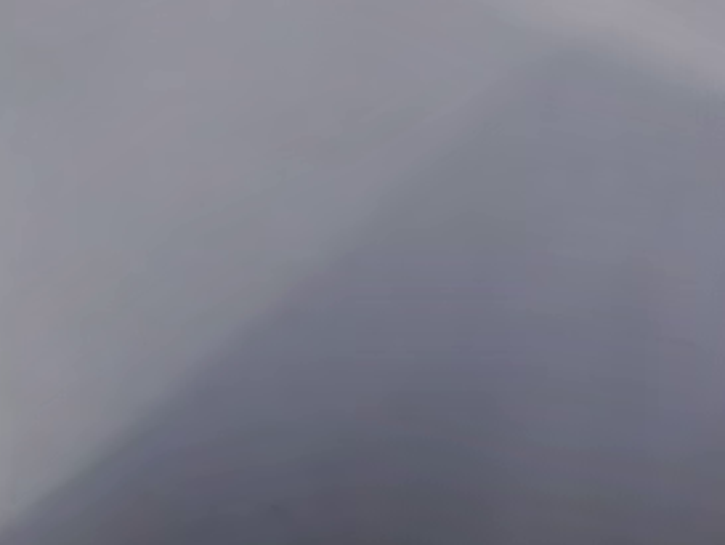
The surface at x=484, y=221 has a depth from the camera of 0.09 m.
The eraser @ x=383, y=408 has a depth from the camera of 0.09 m.
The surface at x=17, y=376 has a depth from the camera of 0.09 m.
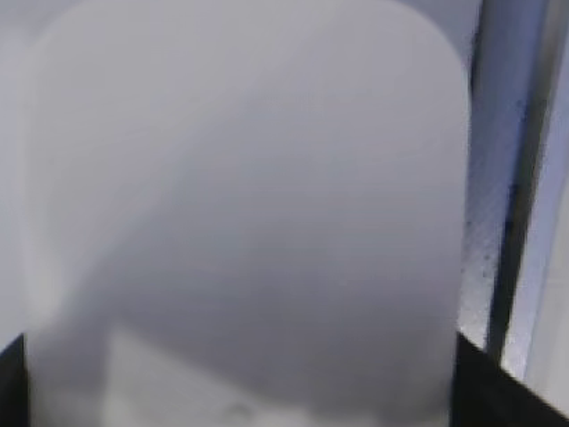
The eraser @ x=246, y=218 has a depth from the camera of 0.09 m.
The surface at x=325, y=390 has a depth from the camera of 0.09 m.
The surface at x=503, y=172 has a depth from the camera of 0.13 m.
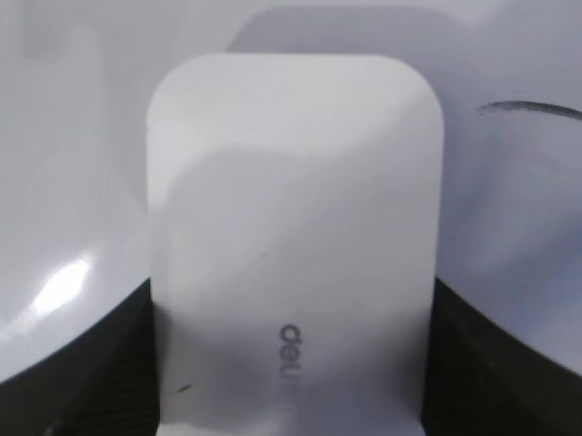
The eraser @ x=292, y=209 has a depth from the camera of 0.09 m.
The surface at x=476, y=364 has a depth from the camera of 0.08 m.
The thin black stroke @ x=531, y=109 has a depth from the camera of 0.13 m.
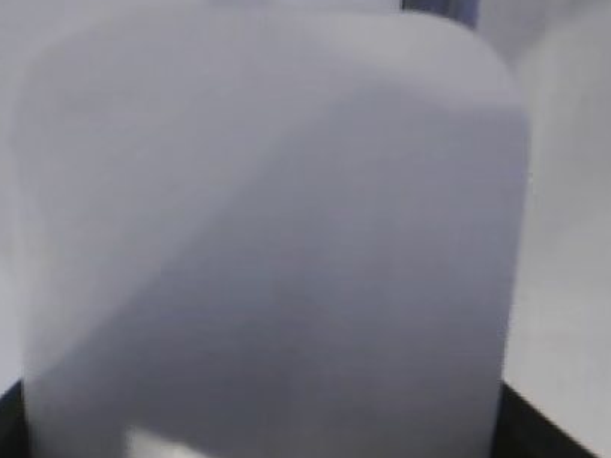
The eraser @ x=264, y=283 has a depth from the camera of 0.09 m.
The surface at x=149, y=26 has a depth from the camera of 0.08 m.
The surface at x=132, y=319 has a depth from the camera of 0.09 m.
